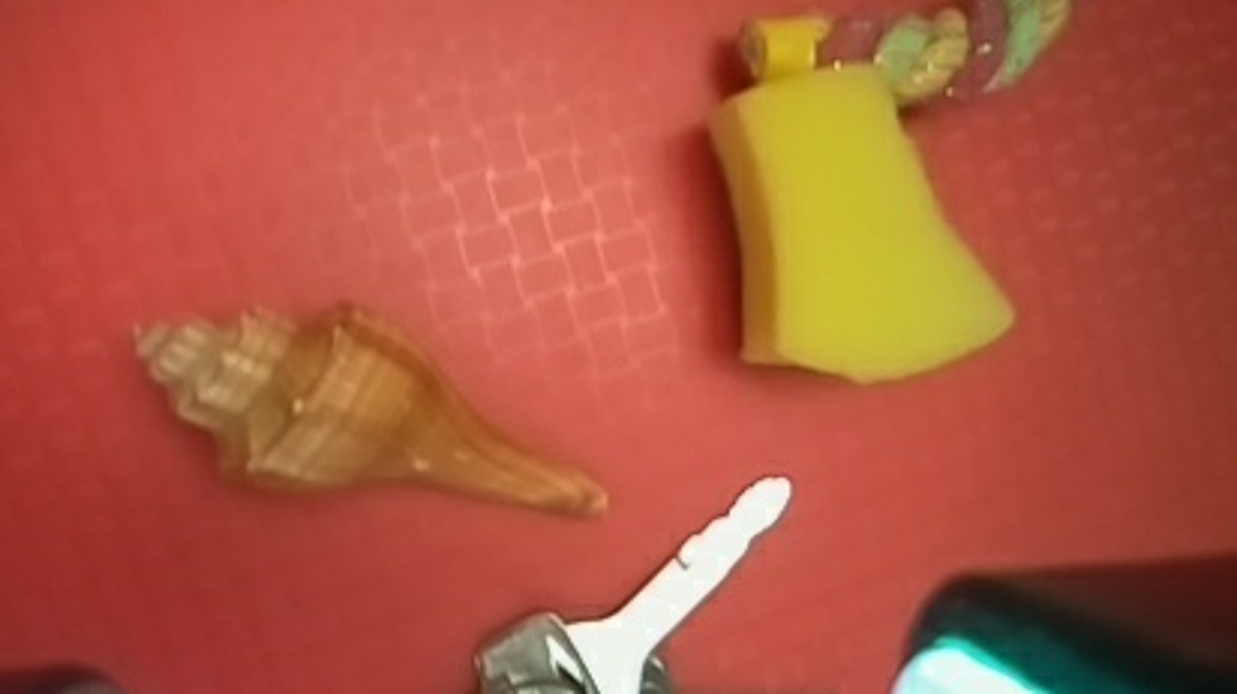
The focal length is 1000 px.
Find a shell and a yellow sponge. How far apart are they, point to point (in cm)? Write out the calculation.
Shell: pixel (334, 401), depth ≈ 15.3 cm
Yellow sponge: pixel (869, 289), depth ≈ 16.6 cm
Offset in the image plane ≈ 8.9 cm
Depth offset = 16.6 − 15.3 = 1.3 cm
Total distance = √(offset in the image plane² + depth offset²) = √(8.9² + 1.3²) = 9.0 cm
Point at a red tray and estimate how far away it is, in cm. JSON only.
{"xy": [34, 55], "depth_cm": 16.7}
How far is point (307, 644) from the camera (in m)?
0.181
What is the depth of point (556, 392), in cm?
18.7
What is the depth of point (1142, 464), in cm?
21.2
